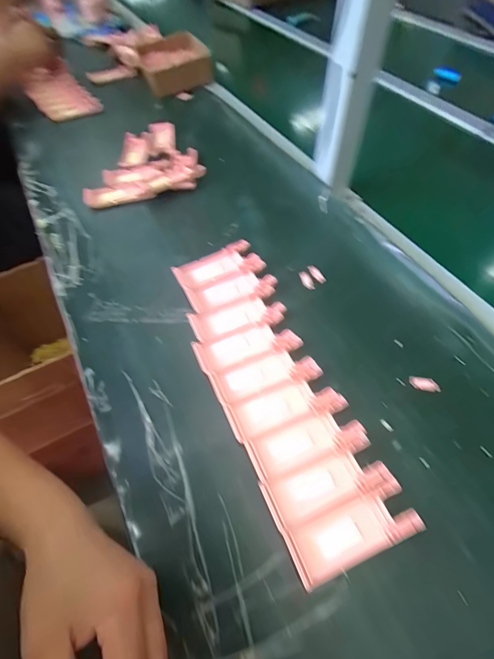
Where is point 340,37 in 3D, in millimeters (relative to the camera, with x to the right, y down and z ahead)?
(104, -326, 365)

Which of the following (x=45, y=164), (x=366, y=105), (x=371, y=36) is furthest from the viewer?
(x=45, y=164)

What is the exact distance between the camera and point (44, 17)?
3.038 ft

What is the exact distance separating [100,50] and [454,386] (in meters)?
1.181

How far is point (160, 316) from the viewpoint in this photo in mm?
390

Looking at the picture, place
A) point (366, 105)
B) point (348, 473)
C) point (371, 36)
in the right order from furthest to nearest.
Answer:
point (366, 105), point (371, 36), point (348, 473)

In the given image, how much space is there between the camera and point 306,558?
252mm

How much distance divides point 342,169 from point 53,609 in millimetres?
535

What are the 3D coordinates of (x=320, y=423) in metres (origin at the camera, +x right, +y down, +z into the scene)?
(0.069, 0.089, 0.310)

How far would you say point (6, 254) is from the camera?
3.585ft

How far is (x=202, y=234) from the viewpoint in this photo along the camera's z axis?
45.8 centimetres

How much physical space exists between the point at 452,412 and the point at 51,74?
40.96 inches

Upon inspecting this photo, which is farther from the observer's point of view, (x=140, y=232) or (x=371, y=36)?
(x=140, y=232)

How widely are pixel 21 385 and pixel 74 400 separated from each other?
0.335ft

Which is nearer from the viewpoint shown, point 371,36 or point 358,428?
point 358,428

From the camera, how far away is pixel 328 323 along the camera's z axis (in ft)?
1.249

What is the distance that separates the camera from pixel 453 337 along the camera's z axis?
0.354 meters

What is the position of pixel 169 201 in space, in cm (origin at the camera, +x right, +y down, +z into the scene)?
(-12.1, -20.0, 51.1)

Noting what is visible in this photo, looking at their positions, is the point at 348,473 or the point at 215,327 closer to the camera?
the point at 348,473

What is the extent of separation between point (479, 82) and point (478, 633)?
129.5cm

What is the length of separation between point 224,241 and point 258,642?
16.32 inches

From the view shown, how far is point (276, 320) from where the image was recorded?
372mm

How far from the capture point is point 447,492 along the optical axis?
0.912 feet
